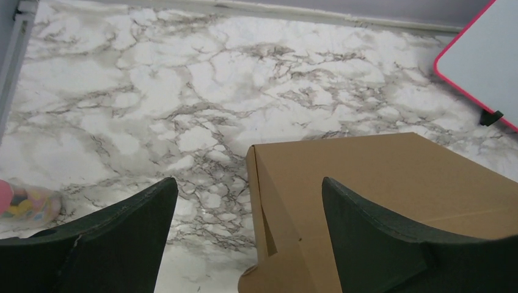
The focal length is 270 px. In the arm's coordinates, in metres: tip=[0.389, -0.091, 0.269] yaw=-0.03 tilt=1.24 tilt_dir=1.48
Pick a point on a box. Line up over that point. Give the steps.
Box: pixel (405, 173)
Going straight down, the gripper lands at: (225, 223)
Gap right in the image ≈ 0.189 m
Gap up in the image ≈ 0.042 m
Image right, in the arm's axes = (cos(yaw), sin(yaw)) = (cos(-0.03), sin(-0.03)) = (1.000, -0.030)
Image up, in the arm's axes = (-sin(yaw), cos(yaw)) = (0.030, 1.000)
Move = gap right × image right + gap up × image up = 0.189 × (1.000, -0.030) + 0.042 × (0.030, 1.000) = (0.190, 0.036) m
Target = tip + move = (0.389, -0.091) + (0.190, 0.036) = (0.579, -0.055) m
Length of the move = √(0.190² + 0.036²) = 0.193 m
Already lined up (within 0.02 m)? 0.193 ≥ 0.02, so no
